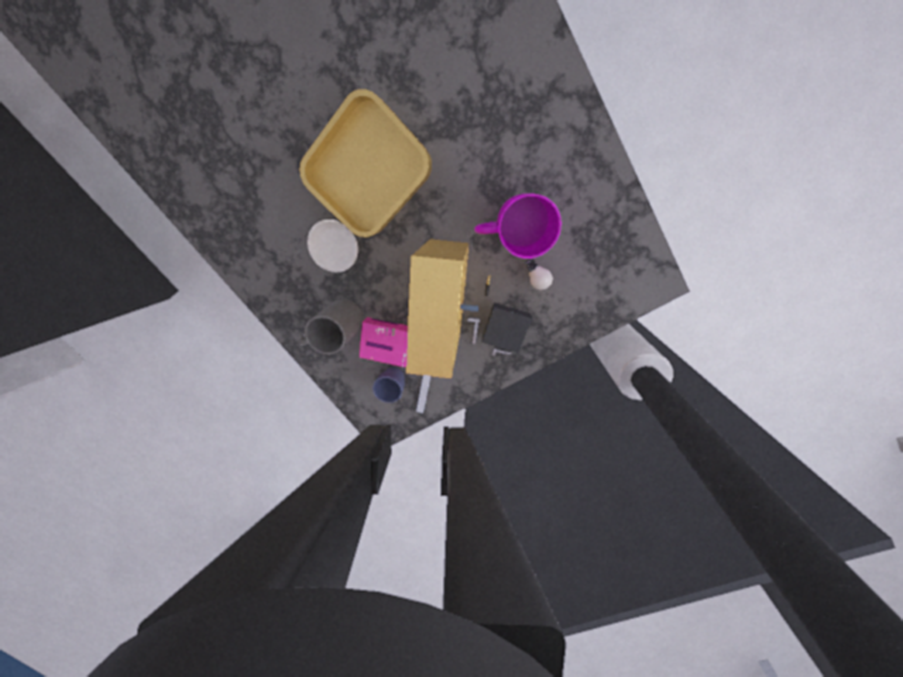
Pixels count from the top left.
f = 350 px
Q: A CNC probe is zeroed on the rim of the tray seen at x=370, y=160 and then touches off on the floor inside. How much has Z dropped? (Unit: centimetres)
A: 2.7
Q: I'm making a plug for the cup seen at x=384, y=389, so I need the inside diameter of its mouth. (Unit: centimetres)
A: 5.0
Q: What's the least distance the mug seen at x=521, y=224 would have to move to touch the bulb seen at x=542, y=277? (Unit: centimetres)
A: 1.6
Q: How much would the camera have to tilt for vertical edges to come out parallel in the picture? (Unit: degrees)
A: 67
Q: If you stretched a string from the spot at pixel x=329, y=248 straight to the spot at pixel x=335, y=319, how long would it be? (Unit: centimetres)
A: 12.9
